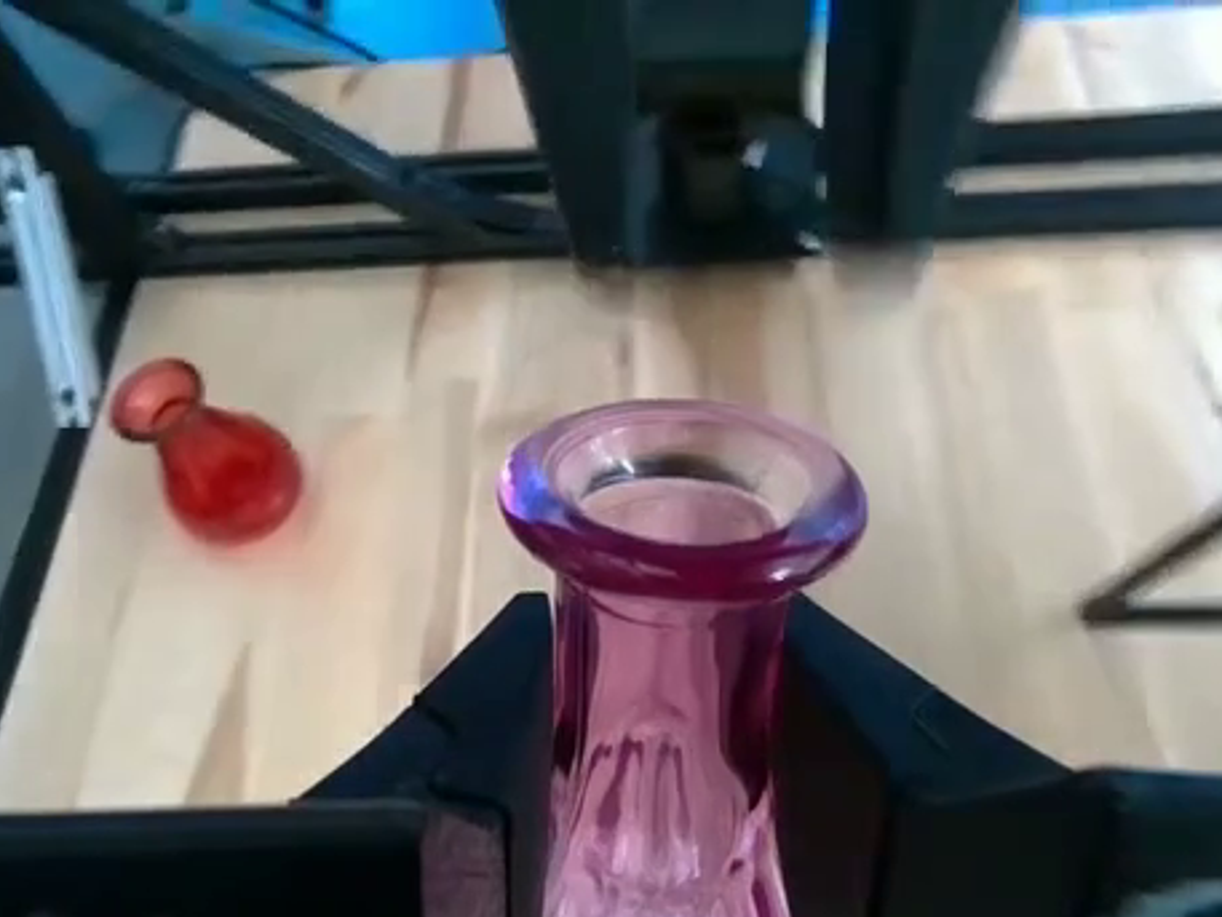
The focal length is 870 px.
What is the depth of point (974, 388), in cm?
45.3
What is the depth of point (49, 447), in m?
0.504
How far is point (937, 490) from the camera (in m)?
0.430
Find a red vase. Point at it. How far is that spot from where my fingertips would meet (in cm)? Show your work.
Where the fingertips would meet: pixel (649, 629), depth ≈ 10.9 cm
Red vase: pixel (231, 463), depth ≈ 42.9 cm
Ahead = object depth - fingertip depth = 42.9 - 10.9 = 32.0 cm
Right of the fingertips ≈ -17.7 cm
Down from the fingertips ≈ -2.8 cm
Total distance = √(ahead² + right² + down²) = √(32.0² + (-17.7)² + (-2.8)²) = 36.7 cm
